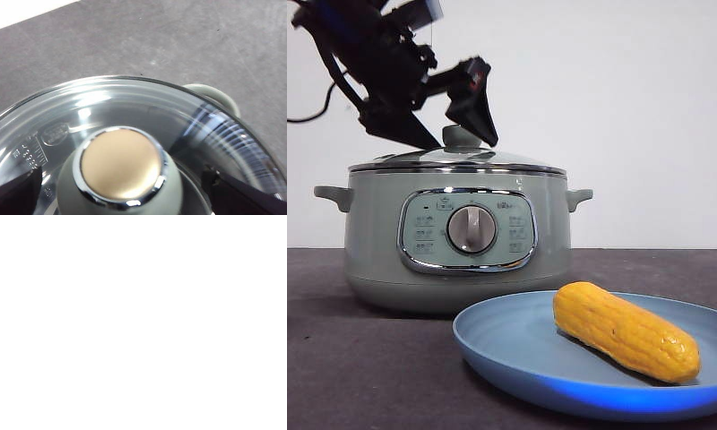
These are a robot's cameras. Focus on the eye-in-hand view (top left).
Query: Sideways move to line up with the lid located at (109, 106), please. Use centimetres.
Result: left: 1.4 centimetres
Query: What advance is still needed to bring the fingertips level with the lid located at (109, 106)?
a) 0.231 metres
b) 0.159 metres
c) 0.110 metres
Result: c
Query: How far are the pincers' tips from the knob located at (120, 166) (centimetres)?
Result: 1.6 centimetres
